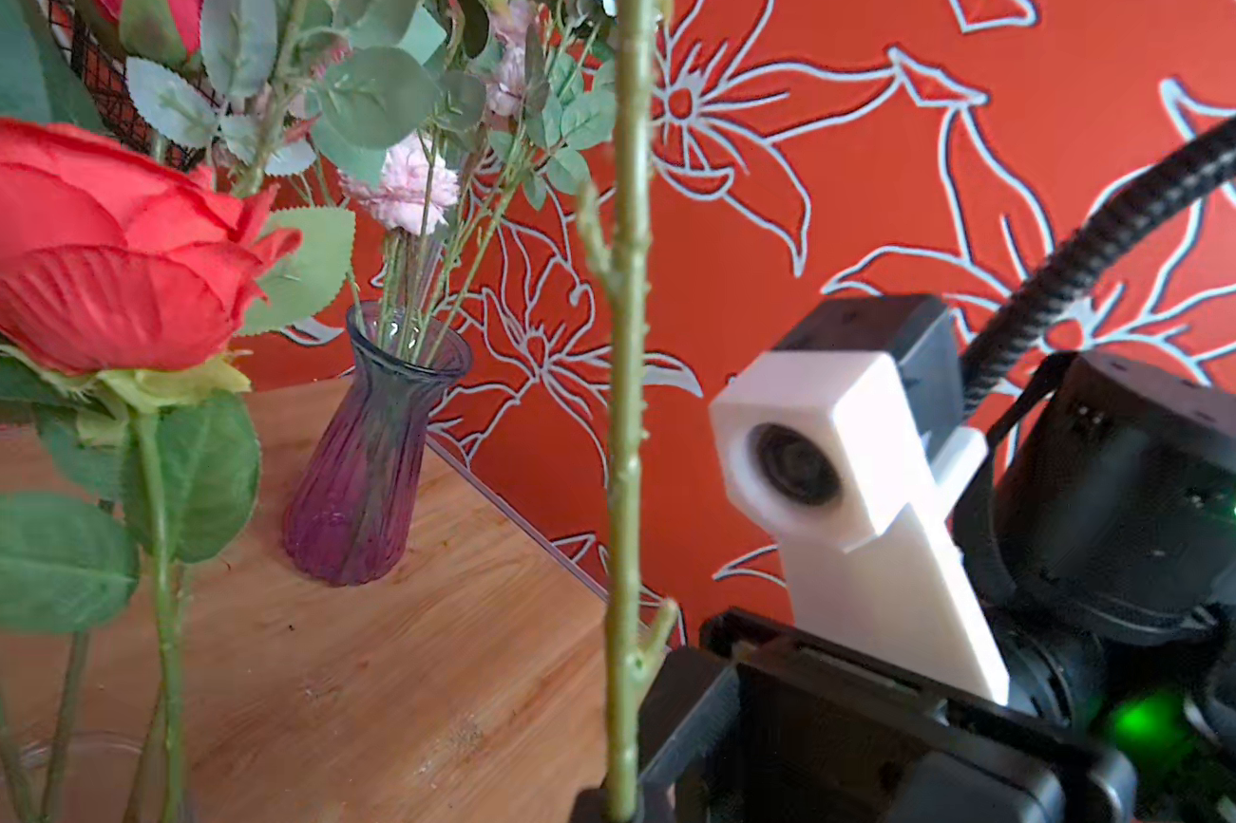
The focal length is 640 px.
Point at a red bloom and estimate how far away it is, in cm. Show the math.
Pixel: (108, 261)
Edges: (38, 362), (109, 141)
Span in pixels = sqrt((109 - 38)^2 + (362 - 141)^2) = 232 px
Real span: about 5.3 cm
Depth = focal length * real span / span in pixels = 640 * 5.3 / 232 = 14.6 cm
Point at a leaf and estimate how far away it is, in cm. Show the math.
Pixel: (26, 558)
Edges: (10, 494), (10, 629)
Span in pixels = 629 - 494 = 135 px
Real span: about 3.3 cm
Depth = focal length * real span / span in pixels = 640 * 3.3 / 135 = 15.6 cm
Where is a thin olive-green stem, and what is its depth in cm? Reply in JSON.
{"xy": [146, 416], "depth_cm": 17.2}
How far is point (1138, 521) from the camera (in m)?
0.163
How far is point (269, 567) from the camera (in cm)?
54.6
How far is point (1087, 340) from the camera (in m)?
0.533
